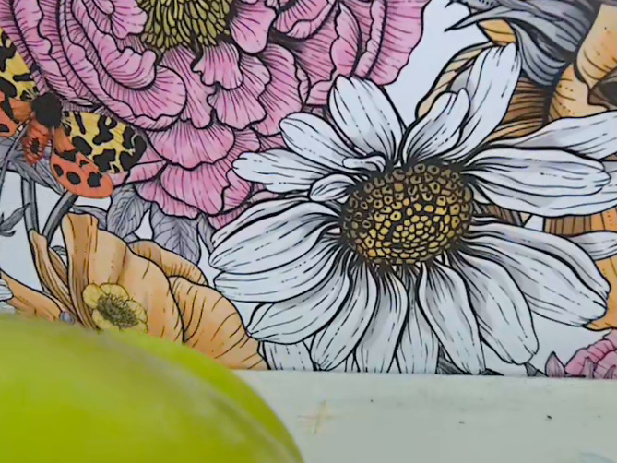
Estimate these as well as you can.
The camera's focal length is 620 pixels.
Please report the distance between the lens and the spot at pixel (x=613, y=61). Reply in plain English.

That's 38.3 cm.

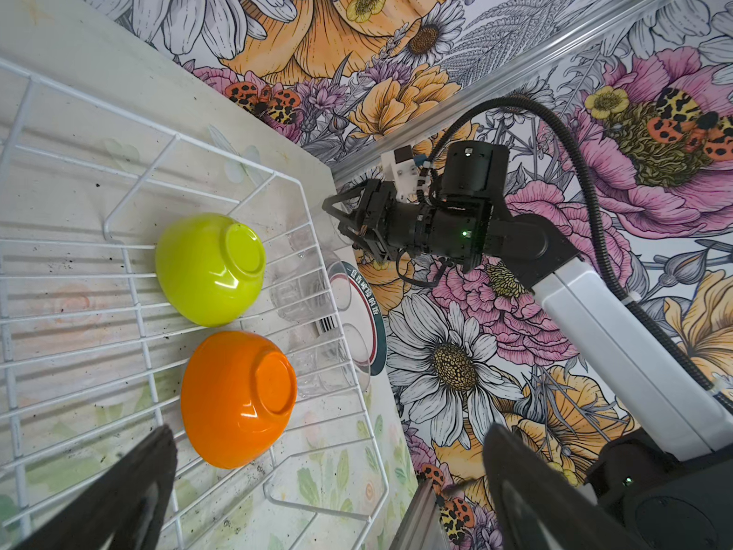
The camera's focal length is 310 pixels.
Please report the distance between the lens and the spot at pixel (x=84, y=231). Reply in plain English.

That's 23.9 cm.

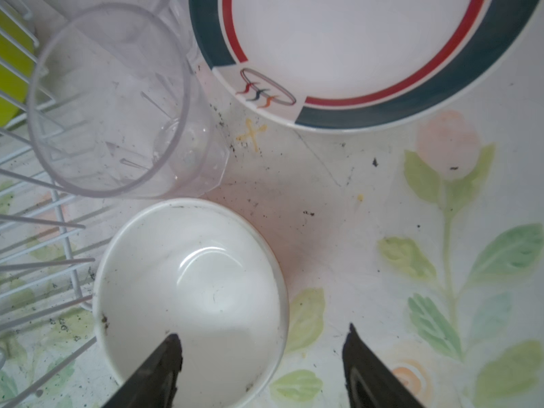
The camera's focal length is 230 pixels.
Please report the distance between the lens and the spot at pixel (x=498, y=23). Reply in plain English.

That's 13.1 cm.

